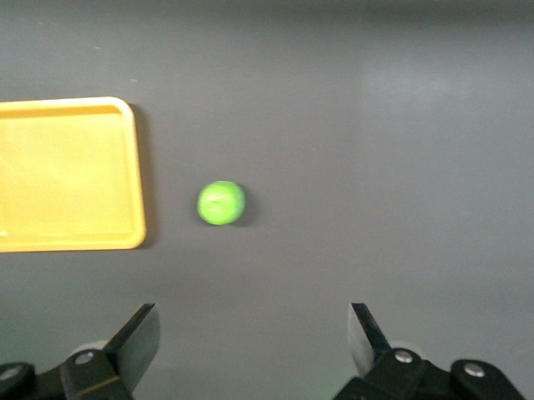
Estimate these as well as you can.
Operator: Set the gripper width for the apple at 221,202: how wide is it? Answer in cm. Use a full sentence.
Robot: The width across the apple at 221,202 works out to 8.2 cm.
